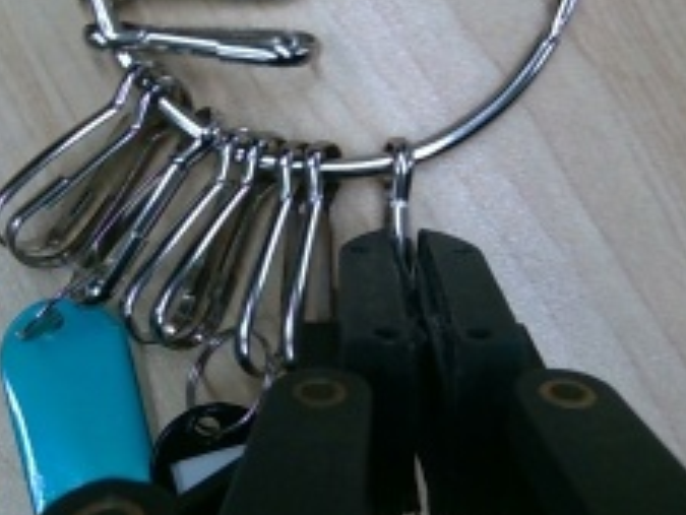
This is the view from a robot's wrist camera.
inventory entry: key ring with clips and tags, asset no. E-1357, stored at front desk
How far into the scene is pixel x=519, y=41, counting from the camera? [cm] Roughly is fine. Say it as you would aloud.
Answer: eleven centimetres
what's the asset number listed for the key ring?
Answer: the asset number is E-1357.
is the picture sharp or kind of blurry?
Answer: it's a bit blurry and low-res, with soft edges throughout.
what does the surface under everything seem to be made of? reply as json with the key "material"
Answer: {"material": "wood or wood-look laminate"}
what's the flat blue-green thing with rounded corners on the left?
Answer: it looks like a plastic key tag.
